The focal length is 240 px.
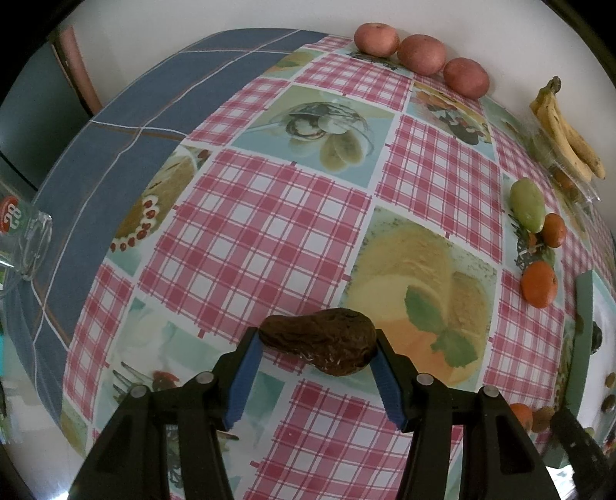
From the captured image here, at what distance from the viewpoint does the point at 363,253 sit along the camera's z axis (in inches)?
5.68

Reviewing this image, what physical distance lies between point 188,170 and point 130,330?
0.418 feet

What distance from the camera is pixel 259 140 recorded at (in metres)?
0.17

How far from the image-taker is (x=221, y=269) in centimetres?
13.6

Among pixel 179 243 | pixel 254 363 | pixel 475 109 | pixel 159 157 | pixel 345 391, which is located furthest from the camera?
pixel 475 109

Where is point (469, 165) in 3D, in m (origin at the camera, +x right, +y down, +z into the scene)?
(0.156, -0.104, 0.179)

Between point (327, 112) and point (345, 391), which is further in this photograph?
point (327, 112)

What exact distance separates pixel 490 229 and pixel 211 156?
0.792ft

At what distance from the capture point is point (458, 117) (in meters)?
0.20

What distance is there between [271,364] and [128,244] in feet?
0.45

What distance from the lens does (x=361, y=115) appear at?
0.19 meters

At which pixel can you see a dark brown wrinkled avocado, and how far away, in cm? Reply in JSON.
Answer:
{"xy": [319, 344], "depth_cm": 10.3}

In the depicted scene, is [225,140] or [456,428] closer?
[456,428]

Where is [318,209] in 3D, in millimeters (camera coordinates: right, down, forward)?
(4, -40, 152)

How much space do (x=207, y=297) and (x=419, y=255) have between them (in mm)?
137

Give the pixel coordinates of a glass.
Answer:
(23, 234)

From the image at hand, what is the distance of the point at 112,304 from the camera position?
12.3 centimetres

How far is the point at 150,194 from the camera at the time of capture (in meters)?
0.15

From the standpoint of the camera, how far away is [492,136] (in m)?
0.20
